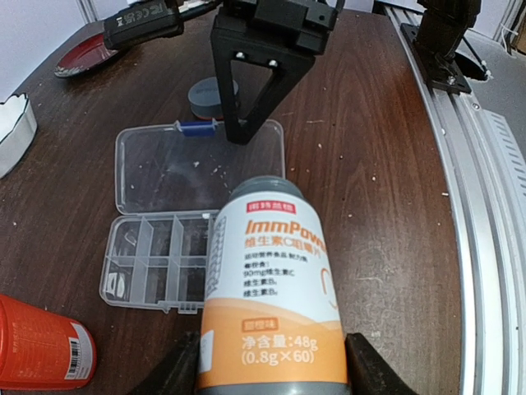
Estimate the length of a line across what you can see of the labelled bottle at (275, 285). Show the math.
True size ~ 4.5 cm
Edge pixels: (205, 285), (332, 285)
Size in the image = 332 - 205 = 127 px
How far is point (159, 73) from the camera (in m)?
0.310
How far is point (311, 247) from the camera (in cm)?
10.0
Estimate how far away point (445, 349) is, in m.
0.146
